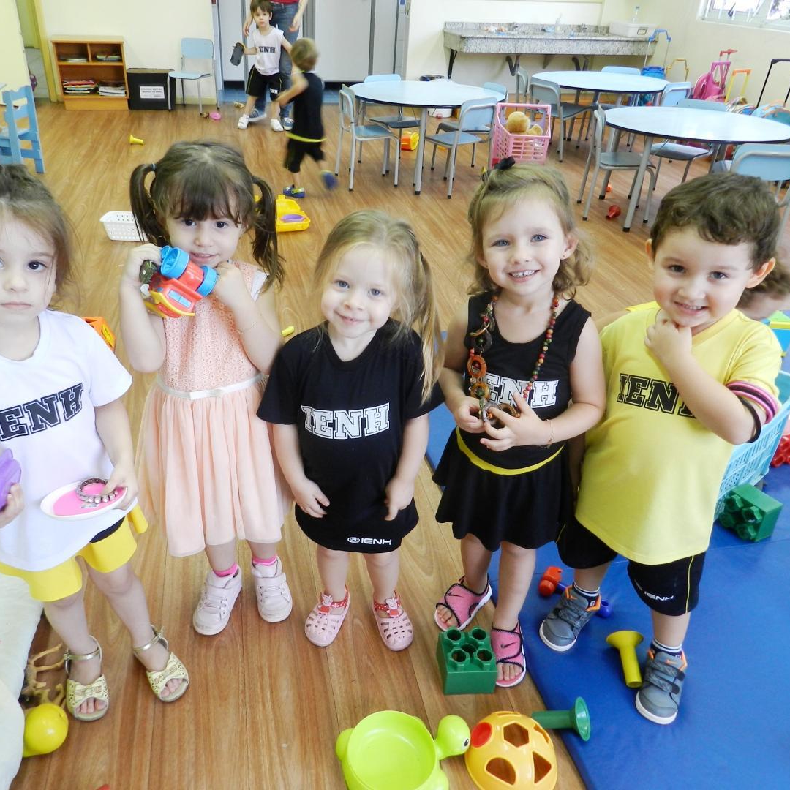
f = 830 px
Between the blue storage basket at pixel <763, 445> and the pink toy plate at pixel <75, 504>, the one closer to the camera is the pink toy plate.
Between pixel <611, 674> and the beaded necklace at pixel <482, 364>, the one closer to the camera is the beaded necklace at pixel <482, 364>.
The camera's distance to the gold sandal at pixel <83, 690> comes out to 1.30 m.
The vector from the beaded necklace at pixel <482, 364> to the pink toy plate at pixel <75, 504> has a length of 0.59 m.
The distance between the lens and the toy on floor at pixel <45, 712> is 1.26 m.
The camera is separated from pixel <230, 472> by 1.29 m.
